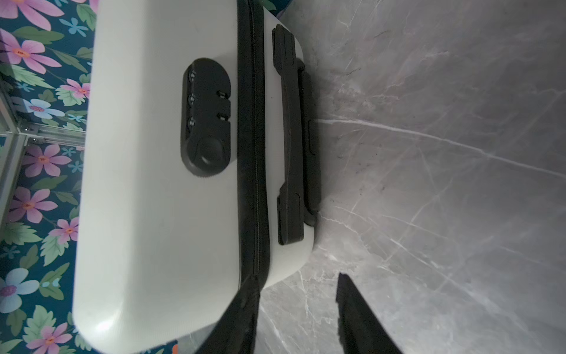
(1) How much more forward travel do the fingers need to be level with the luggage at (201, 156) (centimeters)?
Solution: The fingertips would come level with the luggage at (201, 156) after a forward move of 6.3 cm.
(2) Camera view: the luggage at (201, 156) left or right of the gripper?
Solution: Compared with the jaws, the luggage at (201, 156) is off to the left.
